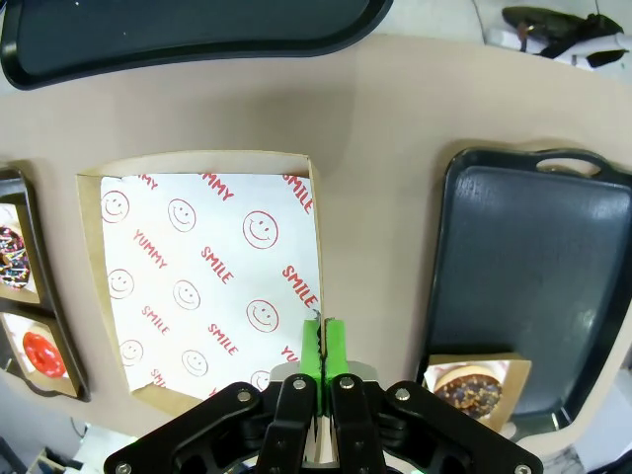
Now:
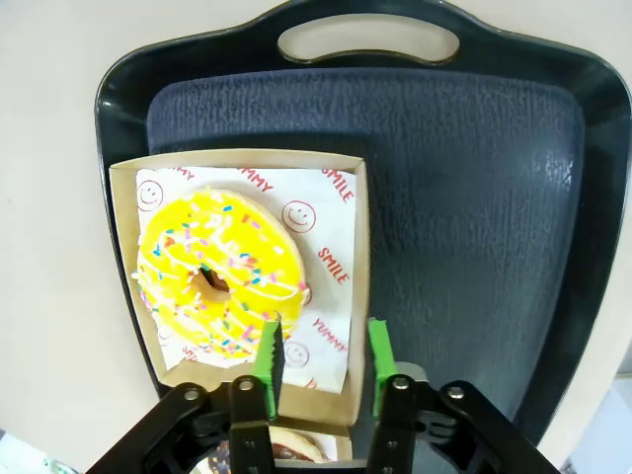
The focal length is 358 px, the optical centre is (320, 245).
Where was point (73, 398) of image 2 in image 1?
hidden
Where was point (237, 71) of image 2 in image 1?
[511, 168]
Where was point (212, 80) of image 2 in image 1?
[497, 169]
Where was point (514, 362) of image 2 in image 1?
[593, 319]
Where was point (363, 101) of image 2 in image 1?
[559, 191]
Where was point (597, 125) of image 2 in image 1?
out of view
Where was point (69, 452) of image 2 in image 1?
hidden
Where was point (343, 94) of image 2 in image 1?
[552, 187]
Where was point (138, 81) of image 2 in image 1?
[465, 163]
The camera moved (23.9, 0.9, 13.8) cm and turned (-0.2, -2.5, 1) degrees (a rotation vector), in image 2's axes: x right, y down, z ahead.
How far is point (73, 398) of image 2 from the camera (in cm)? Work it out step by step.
Same point in image 1: hidden, so can't triangulate
Depth ≈ 28.9 cm
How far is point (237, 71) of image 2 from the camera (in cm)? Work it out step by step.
Same point in image 1: (511, 168)
Lens distortion: too large to triangulate
Depth ≈ 16.4 cm
